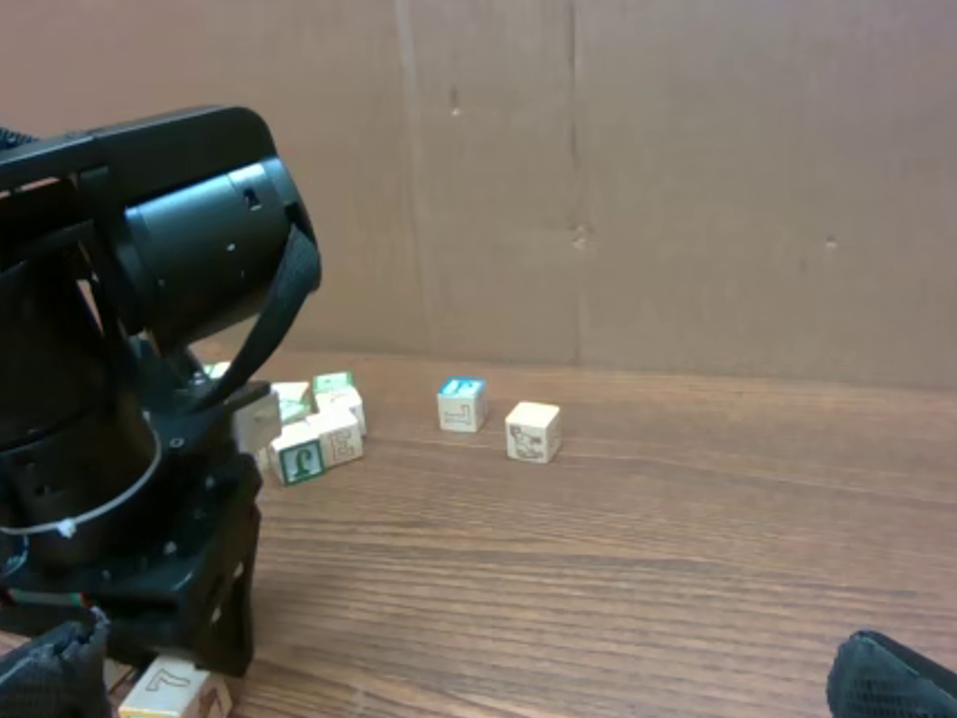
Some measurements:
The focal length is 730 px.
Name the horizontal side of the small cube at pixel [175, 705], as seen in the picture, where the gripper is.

Right

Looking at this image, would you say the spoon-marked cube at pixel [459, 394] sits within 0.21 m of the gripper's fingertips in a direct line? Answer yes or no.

No

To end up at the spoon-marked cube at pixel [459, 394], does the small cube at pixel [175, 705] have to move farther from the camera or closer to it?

Farther

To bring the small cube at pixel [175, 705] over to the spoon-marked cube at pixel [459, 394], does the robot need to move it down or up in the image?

Up

